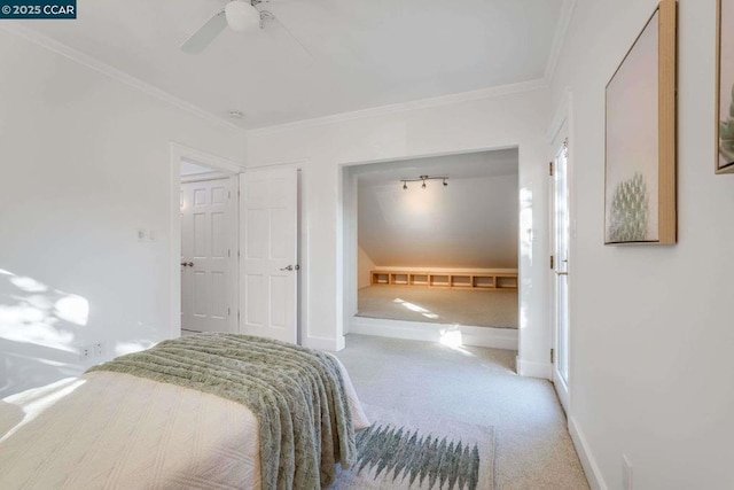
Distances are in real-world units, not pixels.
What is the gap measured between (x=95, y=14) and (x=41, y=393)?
2214 millimetres

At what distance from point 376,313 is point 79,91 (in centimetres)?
393

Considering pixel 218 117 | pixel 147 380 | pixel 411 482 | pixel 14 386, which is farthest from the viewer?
pixel 218 117

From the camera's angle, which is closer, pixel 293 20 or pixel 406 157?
pixel 293 20

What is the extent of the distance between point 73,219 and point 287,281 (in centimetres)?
194

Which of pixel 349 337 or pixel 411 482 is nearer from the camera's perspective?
pixel 411 482

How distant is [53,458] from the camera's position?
0.87m

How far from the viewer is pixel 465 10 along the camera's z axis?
6.49 ft

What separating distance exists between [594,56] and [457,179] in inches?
149

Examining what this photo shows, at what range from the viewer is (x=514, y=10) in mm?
1982

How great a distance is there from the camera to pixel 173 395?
3.96 feet

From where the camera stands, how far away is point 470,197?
18.0ft

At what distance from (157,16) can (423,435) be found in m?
3.14

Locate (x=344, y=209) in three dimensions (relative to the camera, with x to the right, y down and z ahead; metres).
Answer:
(-0.30, -0.48, 4.24)

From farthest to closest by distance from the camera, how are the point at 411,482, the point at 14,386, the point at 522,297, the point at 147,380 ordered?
the point at 522,297, the point at 14,386, the point at 411,482, the point at 147,380

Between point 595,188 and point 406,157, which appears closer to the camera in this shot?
point 595,188

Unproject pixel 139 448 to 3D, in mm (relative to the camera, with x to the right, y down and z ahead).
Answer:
(-663, 591, 915)

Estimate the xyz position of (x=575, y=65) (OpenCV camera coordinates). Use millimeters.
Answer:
(1248, -1073, 1884)

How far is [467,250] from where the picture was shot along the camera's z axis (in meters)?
6.75

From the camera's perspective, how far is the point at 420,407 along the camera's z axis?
2309 millimetres

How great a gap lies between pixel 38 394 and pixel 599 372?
2.36 m

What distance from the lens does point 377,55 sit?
8.00 ft

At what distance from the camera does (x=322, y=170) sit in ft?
12.0
